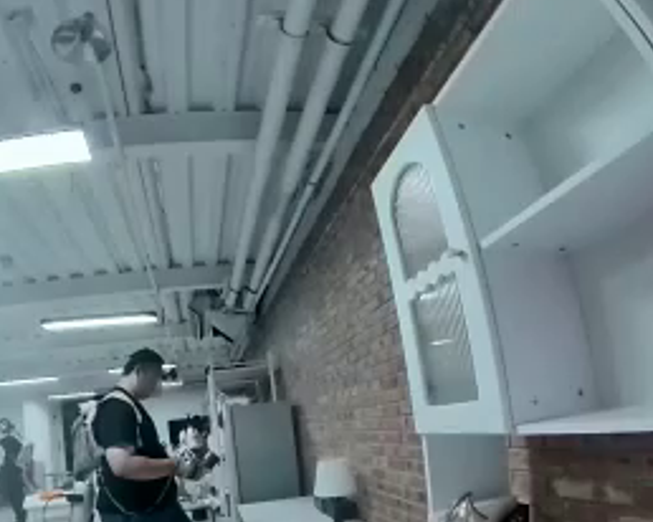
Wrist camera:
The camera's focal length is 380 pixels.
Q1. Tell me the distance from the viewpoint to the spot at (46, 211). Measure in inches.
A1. Roughly 90.5 in

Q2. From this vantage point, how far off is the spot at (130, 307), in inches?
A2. Roughly 139.6 in

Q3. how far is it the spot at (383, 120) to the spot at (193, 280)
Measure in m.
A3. Roughly 2.523 m

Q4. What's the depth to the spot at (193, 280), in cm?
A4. Roughly 356.1 cm

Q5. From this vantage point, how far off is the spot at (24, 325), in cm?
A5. Roughly 312.3 cm

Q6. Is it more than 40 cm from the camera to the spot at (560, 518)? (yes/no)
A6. Yes

